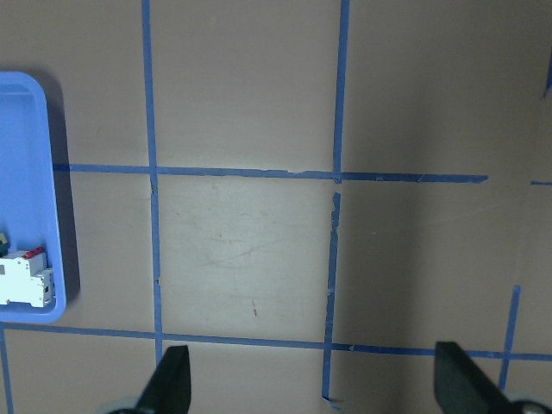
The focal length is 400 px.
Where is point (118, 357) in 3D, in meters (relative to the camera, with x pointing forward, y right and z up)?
(0.588, -0.235, -0.219)

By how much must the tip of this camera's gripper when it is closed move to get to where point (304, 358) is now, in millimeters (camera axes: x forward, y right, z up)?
(404, 24, -154)

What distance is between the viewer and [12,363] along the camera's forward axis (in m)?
0.604

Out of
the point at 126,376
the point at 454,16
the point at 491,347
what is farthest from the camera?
the point at 126,376

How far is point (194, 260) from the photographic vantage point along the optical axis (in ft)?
1.799

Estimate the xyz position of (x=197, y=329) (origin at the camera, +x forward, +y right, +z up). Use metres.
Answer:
(0.569, -0.116, -0.172)

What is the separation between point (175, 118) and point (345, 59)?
22.4 cm

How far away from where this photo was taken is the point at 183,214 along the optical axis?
537 millimetres

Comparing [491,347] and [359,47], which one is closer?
[359,47]

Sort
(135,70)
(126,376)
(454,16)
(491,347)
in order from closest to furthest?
1. (454,16)
2. (135,70)
3. (491,347)
4. (126,376)

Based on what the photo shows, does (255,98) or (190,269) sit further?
(190,269)

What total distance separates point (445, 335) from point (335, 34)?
41.6 cm

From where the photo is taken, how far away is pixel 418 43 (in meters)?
0.471

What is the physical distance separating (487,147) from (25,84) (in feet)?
1.871

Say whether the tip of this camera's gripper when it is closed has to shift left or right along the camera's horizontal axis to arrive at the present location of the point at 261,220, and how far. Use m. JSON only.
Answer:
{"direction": "left", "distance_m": 0.034}

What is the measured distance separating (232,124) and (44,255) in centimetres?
32.0

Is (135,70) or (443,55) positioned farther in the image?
(135,70)

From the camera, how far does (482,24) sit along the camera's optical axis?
0.462 meters

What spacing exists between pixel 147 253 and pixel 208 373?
0.197 metres

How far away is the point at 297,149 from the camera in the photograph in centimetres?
50.7

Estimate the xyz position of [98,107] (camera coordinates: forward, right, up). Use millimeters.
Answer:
(517, -232, 131)

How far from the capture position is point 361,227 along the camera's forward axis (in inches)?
20.50

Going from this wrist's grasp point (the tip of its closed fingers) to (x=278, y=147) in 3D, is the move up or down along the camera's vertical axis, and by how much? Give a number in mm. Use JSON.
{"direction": "up", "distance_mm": 136}

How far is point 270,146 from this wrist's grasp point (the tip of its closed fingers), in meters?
0.376

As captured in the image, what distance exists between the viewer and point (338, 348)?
557mm

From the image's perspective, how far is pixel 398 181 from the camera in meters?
0.505

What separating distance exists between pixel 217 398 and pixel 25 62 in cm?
52.9
